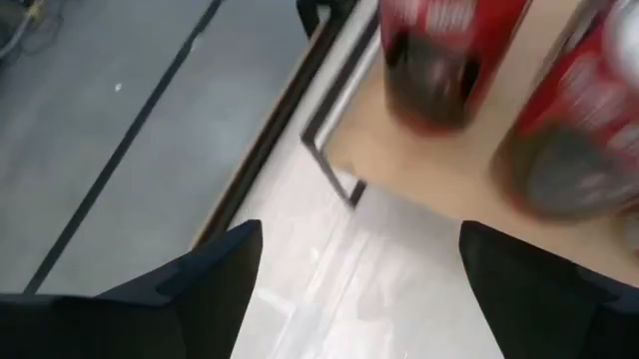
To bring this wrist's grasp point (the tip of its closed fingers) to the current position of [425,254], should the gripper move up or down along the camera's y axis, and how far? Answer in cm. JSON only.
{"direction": "down", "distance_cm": 5.6}

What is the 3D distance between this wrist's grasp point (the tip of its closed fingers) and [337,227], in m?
0.260

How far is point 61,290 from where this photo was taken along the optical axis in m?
1.457

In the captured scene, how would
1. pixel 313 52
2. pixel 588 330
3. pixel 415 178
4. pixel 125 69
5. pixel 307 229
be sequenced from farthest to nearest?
1. pixel 125 69
2. pixel 313 52
3. pixel 307 229
4. pixel 415 178
5. pixel 588 330

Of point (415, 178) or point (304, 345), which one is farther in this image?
point (304, 345)

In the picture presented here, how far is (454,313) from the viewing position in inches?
12.27

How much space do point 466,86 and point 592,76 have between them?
0.207ft

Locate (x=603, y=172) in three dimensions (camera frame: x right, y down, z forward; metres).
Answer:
(0.098, -0.004, 0.112)

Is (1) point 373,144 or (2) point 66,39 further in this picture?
(2) point 66,39

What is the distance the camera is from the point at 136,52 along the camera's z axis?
1831 mm

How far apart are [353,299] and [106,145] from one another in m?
1.792

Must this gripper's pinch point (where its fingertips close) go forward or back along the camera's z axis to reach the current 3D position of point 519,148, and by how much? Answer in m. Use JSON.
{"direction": "forward", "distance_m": 0.041}

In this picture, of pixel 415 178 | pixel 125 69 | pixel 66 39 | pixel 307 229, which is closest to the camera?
pixel 415 178

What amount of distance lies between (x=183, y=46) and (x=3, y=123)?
123.2 cm

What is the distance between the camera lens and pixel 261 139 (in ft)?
1.374

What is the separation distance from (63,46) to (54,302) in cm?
269.0

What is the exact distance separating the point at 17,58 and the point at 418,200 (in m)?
2.902

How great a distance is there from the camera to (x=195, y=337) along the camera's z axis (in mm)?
71

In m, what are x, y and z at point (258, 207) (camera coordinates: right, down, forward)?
(-0.079, 0.031, 0.401)

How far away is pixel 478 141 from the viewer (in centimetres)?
21.1

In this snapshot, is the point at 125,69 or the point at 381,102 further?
the point at 125,69

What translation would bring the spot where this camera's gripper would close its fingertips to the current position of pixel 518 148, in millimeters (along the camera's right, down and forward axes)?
(83, -36, 42)

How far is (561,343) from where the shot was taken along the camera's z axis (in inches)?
2.43

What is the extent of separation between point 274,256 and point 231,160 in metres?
1.156

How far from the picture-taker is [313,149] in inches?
8.55

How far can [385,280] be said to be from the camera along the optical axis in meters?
0.337

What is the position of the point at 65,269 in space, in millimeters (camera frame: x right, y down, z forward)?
(-1195, 404, 1487)
